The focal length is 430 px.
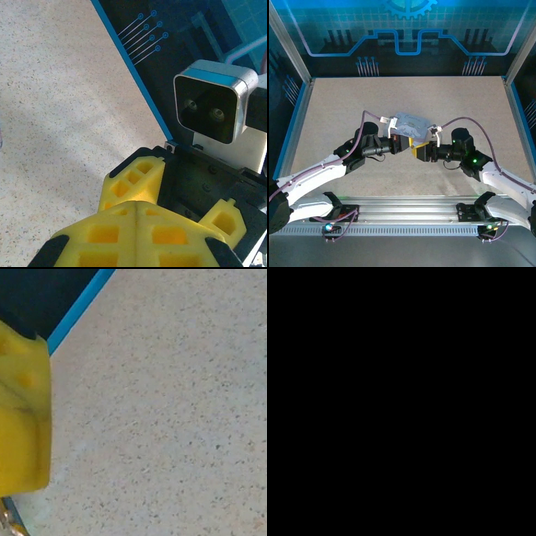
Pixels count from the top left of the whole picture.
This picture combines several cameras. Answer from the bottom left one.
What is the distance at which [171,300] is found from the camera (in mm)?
521

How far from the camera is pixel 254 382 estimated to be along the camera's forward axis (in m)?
0.37

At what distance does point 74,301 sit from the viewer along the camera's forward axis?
74.9cm

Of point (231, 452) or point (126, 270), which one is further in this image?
point (126, 270)

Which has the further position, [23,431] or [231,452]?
[231,452]

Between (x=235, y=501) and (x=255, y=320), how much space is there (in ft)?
0.57

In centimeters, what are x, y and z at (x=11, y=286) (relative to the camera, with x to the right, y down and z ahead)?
(-19.6, -18.8, 68.8)

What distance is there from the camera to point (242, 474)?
32.5cm

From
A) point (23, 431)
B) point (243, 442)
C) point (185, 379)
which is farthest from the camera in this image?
point (185, 379)

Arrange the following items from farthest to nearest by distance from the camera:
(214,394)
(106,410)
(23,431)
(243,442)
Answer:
1. (106,410)
2. (214,394)
3. (243,442)
4. (23,431)

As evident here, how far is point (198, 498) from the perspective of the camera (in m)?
0.34

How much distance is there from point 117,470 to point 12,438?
0.35m

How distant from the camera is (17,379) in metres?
0.08

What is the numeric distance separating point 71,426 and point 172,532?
22.2 cm

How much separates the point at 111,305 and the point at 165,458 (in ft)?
1.00

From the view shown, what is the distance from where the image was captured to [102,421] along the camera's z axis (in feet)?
1.57

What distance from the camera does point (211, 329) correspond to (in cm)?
44.2

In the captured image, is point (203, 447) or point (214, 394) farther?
point (214, 394)

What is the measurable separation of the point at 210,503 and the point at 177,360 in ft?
0.56

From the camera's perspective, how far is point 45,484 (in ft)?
0.25

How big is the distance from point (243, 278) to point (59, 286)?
1.194 ft

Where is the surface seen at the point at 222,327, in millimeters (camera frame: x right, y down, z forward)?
(83, -70, 434)

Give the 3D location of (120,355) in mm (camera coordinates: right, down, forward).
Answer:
(-16, -55, 529)
